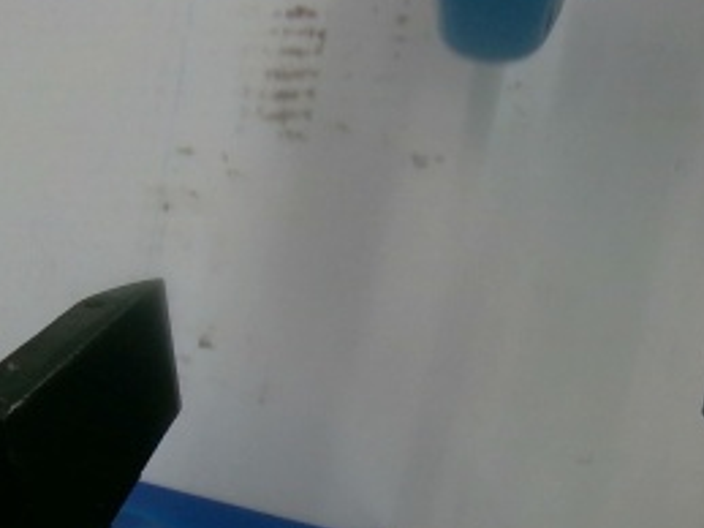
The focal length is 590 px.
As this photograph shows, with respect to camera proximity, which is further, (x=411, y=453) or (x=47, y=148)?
(x=47, y=148)

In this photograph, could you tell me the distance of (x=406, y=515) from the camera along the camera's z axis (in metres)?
0.279

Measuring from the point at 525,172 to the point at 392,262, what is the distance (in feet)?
0.258

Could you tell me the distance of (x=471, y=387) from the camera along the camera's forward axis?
0.919 ft

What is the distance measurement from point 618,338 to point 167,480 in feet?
0.773

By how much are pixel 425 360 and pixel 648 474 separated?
4.53 inches

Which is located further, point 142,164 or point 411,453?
point 142,164

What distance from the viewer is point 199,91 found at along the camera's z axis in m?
0.324

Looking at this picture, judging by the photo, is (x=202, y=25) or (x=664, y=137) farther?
(x=202, y=25)

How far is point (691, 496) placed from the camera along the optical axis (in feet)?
0.842

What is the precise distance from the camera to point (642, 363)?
26.7 centimetres

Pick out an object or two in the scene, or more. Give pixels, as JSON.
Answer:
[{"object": "blue bottle", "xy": [498, 6]}]

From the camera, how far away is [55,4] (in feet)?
1.140

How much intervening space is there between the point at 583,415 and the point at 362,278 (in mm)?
124

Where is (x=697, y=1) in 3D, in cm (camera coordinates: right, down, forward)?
(16.8, -12.7, 28.0)

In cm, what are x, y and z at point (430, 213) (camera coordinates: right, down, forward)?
(4.0, -2.5, 29.3)

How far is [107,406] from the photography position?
3.08 inches

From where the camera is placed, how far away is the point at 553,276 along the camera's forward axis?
27.9 cm
